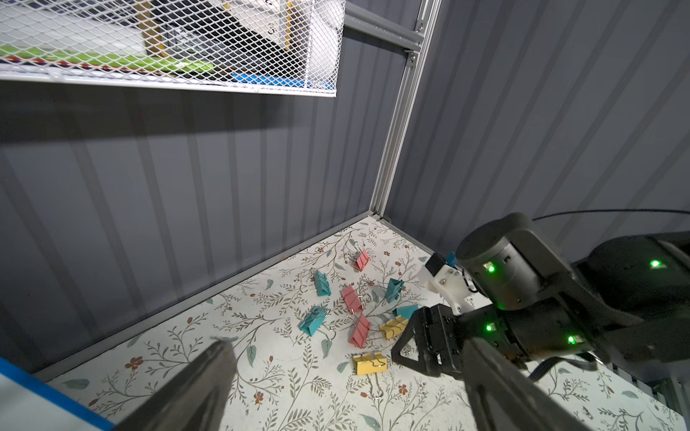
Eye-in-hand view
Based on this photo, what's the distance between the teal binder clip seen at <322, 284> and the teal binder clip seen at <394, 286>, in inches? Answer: 5.7
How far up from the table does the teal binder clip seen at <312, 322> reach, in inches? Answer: 0.7
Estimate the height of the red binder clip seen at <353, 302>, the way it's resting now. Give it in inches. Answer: 0.6
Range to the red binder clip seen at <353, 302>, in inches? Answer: 18.5
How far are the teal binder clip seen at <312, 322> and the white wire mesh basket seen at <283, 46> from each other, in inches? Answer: 14.9
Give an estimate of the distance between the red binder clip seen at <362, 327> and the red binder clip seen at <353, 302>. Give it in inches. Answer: 1.9
